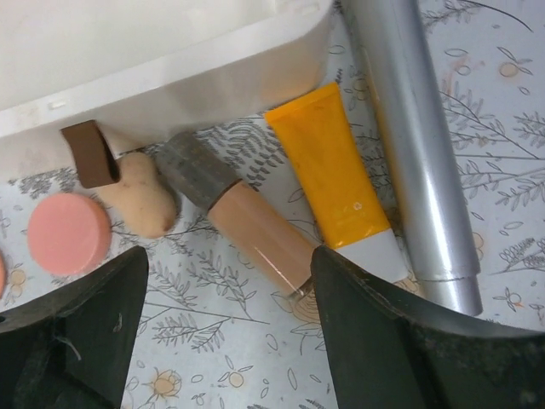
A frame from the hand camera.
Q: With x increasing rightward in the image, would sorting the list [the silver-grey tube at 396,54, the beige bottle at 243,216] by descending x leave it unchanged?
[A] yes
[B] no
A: A
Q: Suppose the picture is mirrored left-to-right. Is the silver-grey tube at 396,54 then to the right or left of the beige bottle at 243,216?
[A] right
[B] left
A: B
